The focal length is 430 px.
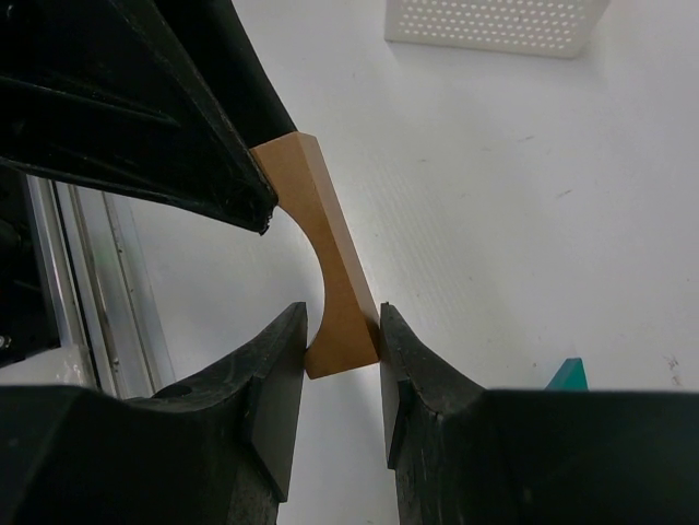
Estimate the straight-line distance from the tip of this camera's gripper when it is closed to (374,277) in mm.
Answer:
224

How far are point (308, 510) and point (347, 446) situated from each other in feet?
0.17

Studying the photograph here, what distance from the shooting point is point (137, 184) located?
0.407 ft

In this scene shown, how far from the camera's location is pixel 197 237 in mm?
384

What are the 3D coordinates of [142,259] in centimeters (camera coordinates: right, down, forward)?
(-19.3, 0.0, 37.9)

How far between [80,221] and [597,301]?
0.47 m

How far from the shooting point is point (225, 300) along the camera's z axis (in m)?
0.37

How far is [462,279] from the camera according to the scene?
371mm

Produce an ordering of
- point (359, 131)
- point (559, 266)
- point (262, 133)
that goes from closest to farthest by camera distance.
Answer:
point (262, 133), point (559, 266), point (359, 131)

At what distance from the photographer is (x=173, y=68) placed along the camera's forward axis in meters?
0.11

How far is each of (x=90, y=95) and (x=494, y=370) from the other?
327 millimetres

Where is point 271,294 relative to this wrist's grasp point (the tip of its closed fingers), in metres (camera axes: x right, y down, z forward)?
(-0.069, 0.011, 0.219)

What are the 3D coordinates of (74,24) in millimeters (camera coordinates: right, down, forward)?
(-73, -60, 109)

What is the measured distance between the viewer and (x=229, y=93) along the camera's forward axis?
14.6cm

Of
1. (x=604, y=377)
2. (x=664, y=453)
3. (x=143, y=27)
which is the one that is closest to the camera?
(x=664, y=453)

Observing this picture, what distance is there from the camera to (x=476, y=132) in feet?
1.35

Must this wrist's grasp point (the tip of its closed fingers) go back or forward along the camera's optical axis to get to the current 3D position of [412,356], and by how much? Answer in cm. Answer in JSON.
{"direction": "back", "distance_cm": 5.3}

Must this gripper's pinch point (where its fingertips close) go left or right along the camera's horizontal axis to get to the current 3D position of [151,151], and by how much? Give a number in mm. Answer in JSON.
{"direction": "left", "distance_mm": 53}

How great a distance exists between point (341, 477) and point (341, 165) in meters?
0.27

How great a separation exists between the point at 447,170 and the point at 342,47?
17.3 cm

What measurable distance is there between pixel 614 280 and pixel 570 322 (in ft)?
0.18

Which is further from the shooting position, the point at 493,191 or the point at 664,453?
the point at 493,191

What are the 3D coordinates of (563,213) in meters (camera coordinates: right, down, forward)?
(0.186, -0.041, 0.389)

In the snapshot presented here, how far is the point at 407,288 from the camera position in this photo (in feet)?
1.21

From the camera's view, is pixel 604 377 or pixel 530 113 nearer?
pixel 604 377

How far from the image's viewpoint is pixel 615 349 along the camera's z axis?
354mm
